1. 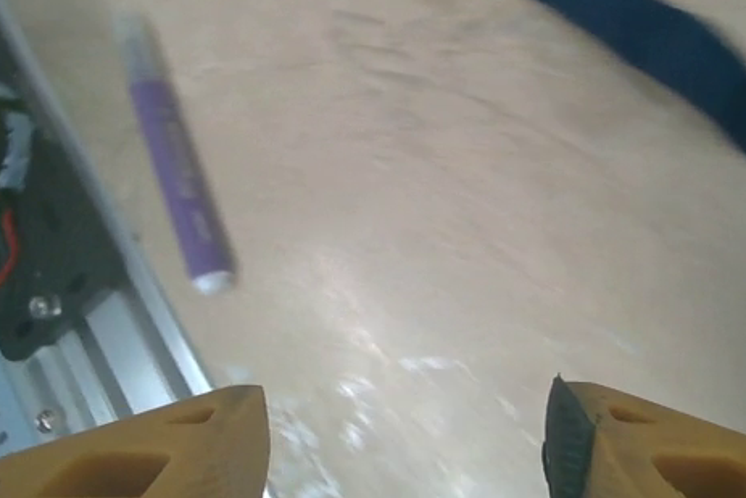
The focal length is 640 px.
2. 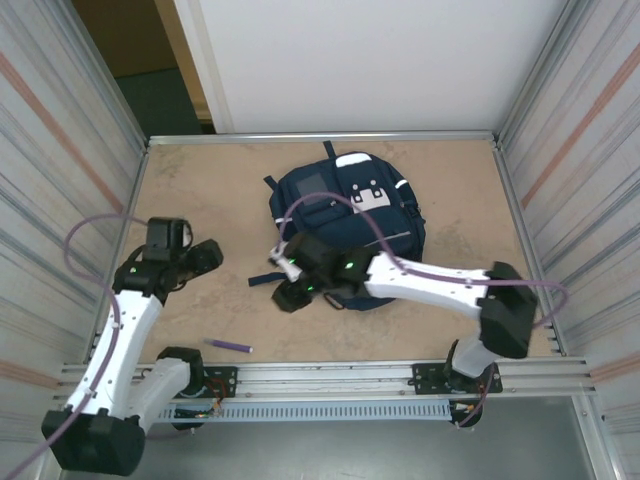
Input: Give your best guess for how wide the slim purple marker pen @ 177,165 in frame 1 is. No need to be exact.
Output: About 2 cm
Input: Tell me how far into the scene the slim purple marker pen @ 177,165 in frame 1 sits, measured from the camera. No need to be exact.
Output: About 27 cm
